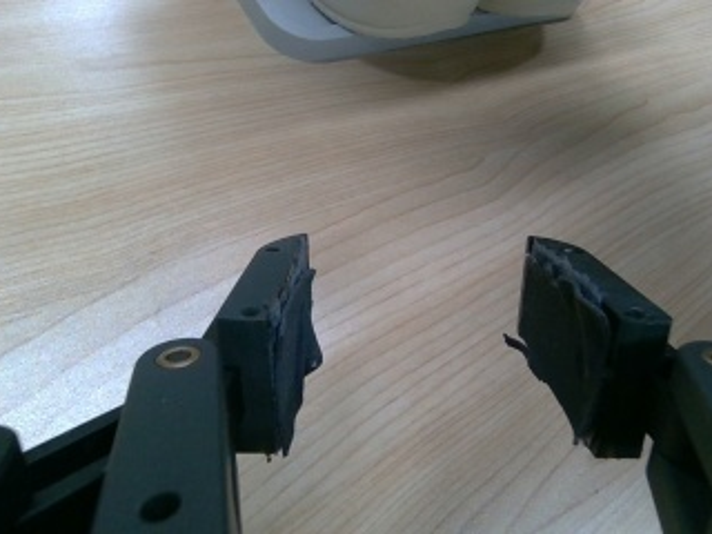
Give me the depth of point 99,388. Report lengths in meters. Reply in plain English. It's about 0.139 meters away.
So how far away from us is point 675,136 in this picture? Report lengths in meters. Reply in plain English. It's roughly 0.297 meters from the lens.
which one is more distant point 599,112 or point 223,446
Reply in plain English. The farther one is point 599,112.
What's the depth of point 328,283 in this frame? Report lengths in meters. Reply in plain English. I'd estimate 0.176 meters.
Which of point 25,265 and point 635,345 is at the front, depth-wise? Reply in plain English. Point 635,345 is in front.
